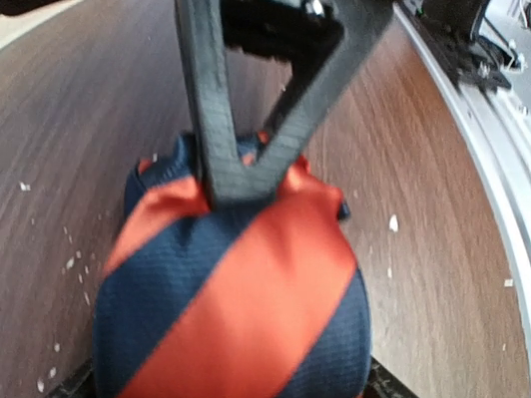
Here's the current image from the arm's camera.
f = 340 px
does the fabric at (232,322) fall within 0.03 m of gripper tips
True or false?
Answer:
false
